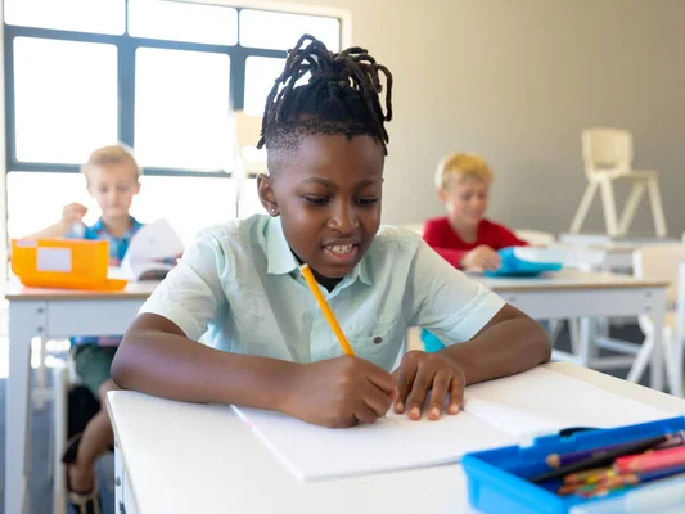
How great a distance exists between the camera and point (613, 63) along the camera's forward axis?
5.47 metres

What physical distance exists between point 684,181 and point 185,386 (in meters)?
5.83

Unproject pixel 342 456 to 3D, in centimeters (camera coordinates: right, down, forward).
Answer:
(0, 16, 57)

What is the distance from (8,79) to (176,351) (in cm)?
412

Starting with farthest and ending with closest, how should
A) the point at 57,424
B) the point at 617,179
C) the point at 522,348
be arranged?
the point at 617,179 → the point at 57,424 → the point at 522,348

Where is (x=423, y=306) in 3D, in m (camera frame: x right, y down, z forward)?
(0.13, 0.08, 1.09)

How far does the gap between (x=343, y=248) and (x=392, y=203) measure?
4.01 metres

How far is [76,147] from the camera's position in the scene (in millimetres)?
4406

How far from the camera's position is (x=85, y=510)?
1687 mm

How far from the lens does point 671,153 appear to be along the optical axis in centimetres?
565

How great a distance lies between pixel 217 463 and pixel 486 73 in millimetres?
4902

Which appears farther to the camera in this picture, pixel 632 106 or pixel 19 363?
pixel 632 106

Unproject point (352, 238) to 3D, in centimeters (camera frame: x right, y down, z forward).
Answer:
(1, -2, 88)

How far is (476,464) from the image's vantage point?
0.46 m

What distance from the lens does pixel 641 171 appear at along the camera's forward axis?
5339mm

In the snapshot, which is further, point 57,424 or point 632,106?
point 632,106

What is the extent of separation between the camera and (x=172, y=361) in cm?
76

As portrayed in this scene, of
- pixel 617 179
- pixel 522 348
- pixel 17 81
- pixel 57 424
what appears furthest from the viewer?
pixel 617 179

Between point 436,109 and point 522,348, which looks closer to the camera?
point 522,348

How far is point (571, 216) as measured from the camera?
5383 millimetres

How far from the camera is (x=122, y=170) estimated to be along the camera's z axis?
235 centimetres

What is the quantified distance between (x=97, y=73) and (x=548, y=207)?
10.9 ft

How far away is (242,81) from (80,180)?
1231 millimetres
